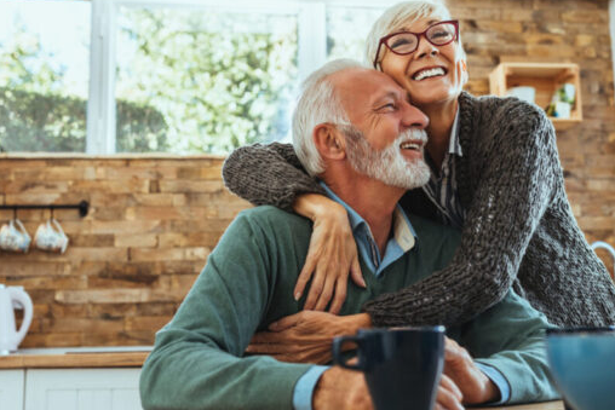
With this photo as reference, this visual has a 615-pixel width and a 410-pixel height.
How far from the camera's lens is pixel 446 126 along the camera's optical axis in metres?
1.49

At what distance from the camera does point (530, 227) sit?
1.26 metres

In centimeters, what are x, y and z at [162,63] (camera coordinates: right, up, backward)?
(-72, 71, -374)

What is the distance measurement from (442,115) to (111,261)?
7.54ft

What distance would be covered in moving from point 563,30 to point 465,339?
9.84 feet

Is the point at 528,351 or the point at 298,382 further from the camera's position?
the point at 528,351

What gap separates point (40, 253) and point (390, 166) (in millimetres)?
2429

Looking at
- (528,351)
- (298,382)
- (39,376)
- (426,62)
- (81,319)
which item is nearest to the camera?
(298,382)

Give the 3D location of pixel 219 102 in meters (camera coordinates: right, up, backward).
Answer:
(-0.44, 0.51, -3.75)

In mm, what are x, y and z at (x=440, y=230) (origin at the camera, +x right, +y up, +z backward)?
(258, -49, -1446)

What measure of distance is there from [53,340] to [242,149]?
2.16m

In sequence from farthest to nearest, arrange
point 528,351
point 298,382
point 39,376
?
point 39,376
point 528,351
point 298,382

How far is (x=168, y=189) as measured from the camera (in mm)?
3500

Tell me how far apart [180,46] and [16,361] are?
71.8 inches

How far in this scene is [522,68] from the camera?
365 centimetres

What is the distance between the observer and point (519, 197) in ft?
4.10

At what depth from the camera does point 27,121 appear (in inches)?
142

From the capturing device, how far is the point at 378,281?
1311mm

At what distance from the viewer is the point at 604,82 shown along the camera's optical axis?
386cm

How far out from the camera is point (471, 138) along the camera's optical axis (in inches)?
56.4

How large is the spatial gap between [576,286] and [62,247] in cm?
252

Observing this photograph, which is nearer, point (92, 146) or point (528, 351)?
point (528, 351)

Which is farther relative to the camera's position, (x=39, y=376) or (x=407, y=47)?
(x=39, y=376)
